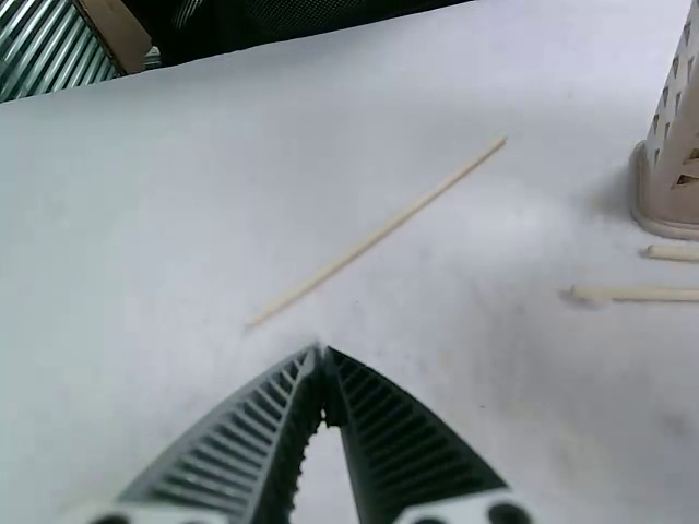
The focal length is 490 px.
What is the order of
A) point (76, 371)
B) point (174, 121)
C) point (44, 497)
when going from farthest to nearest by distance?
point (174, 121) → point (76, 371) → point (44, 497)

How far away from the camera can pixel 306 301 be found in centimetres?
25.9

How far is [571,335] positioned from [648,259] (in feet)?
0.188

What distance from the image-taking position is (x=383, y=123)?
1.095ft

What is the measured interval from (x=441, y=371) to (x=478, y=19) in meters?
0.298

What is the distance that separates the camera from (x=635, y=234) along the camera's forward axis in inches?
9.66

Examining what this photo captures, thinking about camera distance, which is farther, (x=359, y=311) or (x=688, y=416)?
(x=359, y=311)

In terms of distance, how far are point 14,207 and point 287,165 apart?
20.4 cm

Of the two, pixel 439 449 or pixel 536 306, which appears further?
pixel 536 306

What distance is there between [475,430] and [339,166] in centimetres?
18.3

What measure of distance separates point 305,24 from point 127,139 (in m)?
0.299

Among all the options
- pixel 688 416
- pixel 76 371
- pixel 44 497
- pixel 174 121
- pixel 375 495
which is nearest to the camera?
pixel 375 495

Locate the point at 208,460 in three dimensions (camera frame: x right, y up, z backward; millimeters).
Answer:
(-25, -36, -89)

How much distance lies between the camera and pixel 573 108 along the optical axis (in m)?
0.307

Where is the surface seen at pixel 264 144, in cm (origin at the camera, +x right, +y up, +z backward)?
(-5.9, 8.2, -34.6)

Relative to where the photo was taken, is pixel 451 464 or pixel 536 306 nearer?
pixel 451 464

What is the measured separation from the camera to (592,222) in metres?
0.254

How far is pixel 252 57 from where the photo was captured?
1.376 feet

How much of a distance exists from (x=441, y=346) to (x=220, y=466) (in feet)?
0.514

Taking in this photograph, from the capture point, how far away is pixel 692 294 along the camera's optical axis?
22.0 centimetres

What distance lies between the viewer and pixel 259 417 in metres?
0.101

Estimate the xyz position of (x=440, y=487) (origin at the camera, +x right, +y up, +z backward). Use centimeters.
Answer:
(1.6, -3.8, -8.4)

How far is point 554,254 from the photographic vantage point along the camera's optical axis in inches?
9.73
